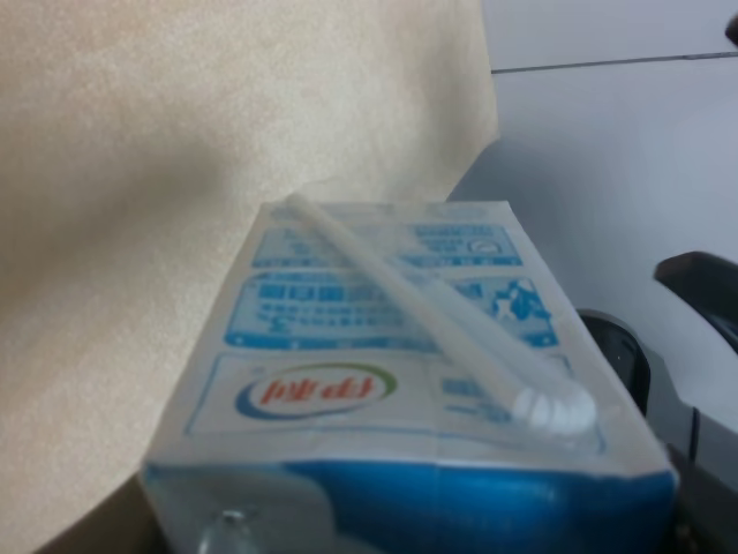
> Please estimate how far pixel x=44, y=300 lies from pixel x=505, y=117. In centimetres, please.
It's about 49.6 cm.
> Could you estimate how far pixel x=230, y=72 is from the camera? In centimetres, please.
Close to 36.9 cm.
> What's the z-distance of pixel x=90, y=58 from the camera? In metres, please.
0.299 m from the camera.
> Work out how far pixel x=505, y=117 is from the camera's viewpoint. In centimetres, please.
67.7 cm, roughly.
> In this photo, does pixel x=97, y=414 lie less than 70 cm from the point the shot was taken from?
Yes
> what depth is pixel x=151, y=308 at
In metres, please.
0.339 m from the camera.
